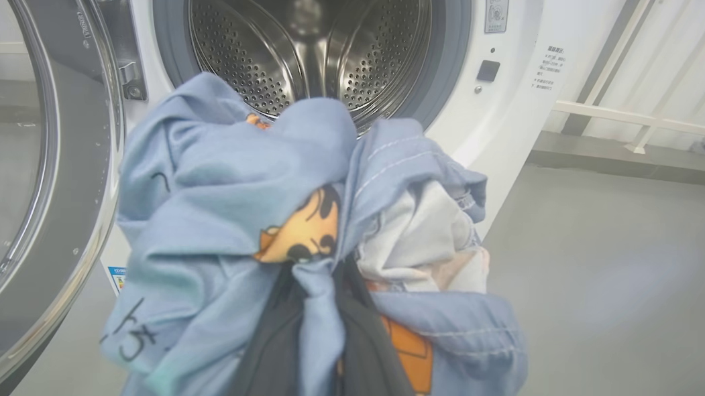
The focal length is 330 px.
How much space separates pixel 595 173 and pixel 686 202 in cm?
33.4

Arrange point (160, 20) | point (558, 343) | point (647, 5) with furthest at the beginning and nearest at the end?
point (647, 5), point (558, 343), point (160, 20)

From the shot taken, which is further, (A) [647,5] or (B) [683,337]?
(A) [647,5]

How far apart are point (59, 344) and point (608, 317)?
1039mm

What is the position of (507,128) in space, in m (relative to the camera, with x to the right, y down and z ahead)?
(0.187, -0.084, 0.418)

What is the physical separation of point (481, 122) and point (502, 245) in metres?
0.559

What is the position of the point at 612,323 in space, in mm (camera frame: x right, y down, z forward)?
(546, 265, 724)

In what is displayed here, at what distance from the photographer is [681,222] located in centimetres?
117.8

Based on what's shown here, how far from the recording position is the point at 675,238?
107.7cm

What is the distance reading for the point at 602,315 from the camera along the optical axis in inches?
29.08

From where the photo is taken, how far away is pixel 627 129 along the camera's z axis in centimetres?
155.0

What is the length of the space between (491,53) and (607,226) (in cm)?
96.6

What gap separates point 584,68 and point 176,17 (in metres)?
1.529

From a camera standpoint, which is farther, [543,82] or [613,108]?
[613,108]

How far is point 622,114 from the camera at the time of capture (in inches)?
56.59

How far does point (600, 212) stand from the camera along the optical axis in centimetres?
114.4

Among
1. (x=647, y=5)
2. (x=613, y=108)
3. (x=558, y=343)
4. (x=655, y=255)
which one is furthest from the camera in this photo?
(x=613, y=108)

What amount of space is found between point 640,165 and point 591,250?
2.578 ft

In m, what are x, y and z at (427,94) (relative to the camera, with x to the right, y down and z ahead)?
(0.086, -0.121, 0.396)

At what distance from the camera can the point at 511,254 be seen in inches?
34.03

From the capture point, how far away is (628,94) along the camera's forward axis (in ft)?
4.619

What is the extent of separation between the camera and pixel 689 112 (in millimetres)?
1496
